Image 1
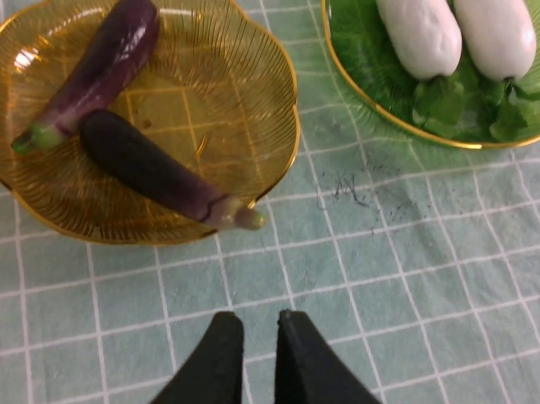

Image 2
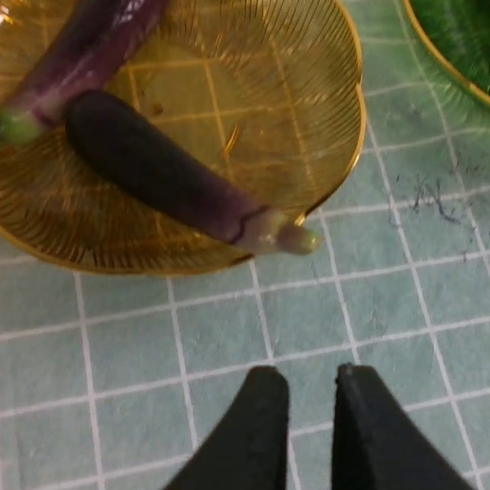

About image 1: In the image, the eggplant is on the left.
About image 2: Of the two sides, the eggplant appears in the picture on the left.
